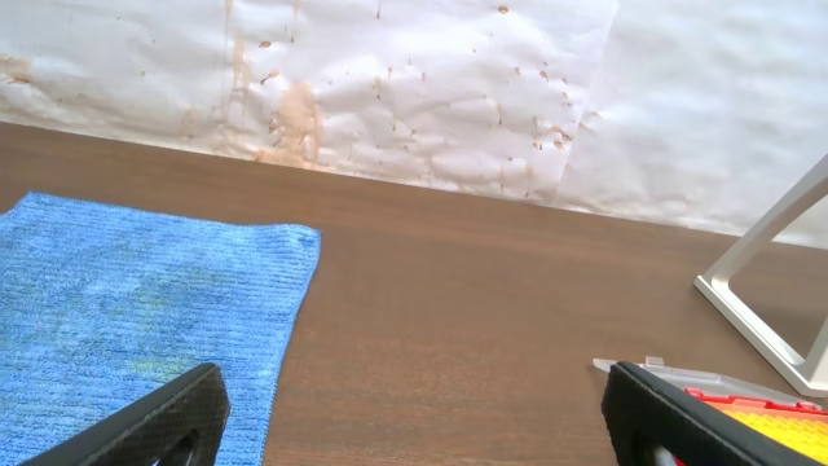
does the tool need to go right to center on the blue cloth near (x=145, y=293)
Answer: nope
Tell me how far into the scene the blue cloth sits, measured from the camera.
Answer: 0.338 m
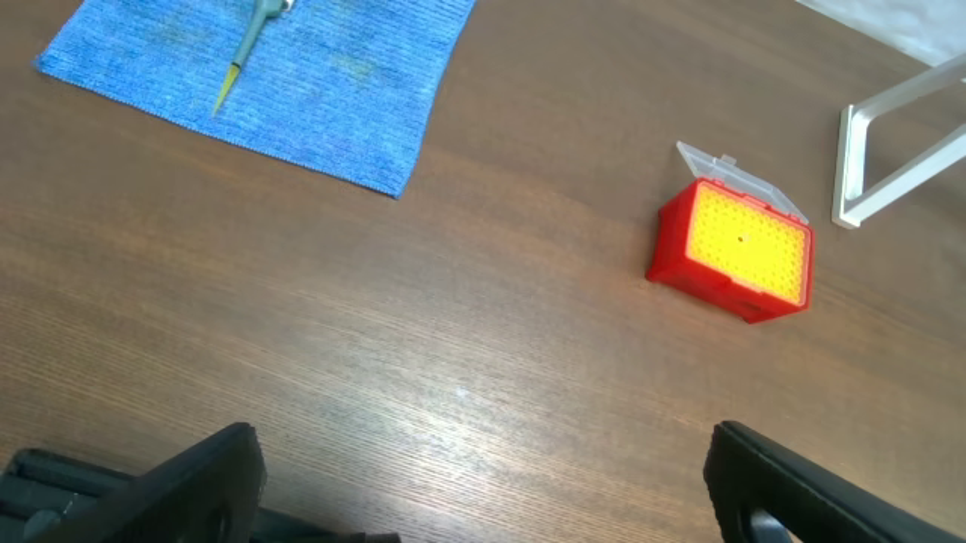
does the tool need to go right to center on the blue cloth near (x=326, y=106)
Answer: nope
Tell me how far into the scene the blue cloth sits, measured from the camera.
Answer: 0.426 m
